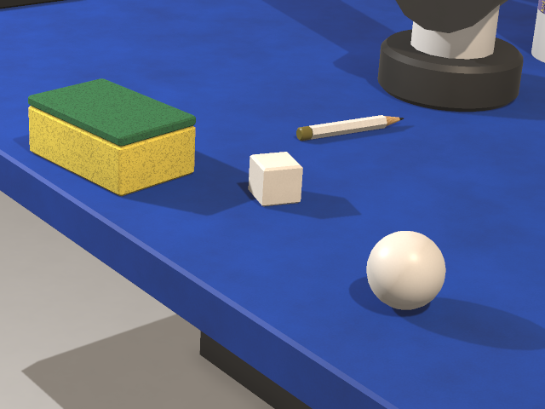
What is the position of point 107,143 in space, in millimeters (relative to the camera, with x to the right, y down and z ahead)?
(-98, -36, 713)

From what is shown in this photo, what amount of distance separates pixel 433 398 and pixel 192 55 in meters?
0.515

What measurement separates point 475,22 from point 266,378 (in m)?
1.142

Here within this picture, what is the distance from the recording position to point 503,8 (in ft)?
3.883

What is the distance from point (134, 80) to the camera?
0.921 meters

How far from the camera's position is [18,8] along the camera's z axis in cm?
109.1

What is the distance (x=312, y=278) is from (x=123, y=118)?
0.173m

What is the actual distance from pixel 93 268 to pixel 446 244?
170.5 cm

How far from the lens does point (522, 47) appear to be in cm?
106.2

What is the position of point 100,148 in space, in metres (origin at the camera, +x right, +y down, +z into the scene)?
(-0.103, -0.033, 0.719)

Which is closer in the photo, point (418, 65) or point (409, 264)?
point (409, 264)

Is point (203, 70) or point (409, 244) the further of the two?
point (203, 70)

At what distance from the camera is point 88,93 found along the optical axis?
771mm

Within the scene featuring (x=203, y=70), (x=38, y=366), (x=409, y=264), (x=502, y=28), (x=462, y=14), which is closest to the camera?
(x=409, y=264)

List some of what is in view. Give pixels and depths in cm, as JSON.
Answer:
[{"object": "ball", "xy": [405, 270], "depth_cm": 58.8}, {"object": "pencil", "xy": [345, 127], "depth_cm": 83.3}]

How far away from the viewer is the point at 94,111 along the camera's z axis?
74.1 cm

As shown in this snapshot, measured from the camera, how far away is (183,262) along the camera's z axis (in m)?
0.645

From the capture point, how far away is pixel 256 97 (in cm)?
90.0
